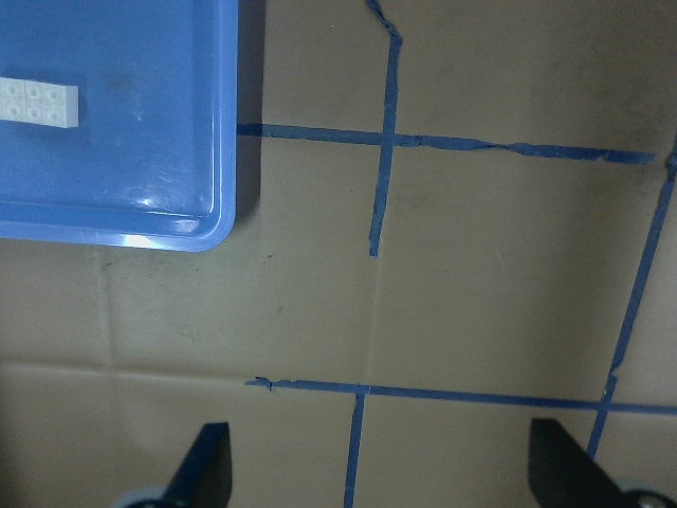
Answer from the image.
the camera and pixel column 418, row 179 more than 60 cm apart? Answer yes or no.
No
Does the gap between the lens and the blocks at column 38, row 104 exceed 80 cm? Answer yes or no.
No
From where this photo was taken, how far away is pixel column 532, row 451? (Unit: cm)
Around 14.3 cm
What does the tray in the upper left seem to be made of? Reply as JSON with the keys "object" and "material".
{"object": "tray", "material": "plastic"}
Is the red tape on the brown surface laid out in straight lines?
The tape is blue, not red, and it is laid in mostly straight lines that cross in places.
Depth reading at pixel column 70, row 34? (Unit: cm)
Around 38.6 cm
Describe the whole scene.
A brown surface that looks like cardboard or paper is marked with crossing strips of blue tape. A blue tray holding a white studded block is partly in view at the upper left. The dark tips of a gripper show at the bottom edge.
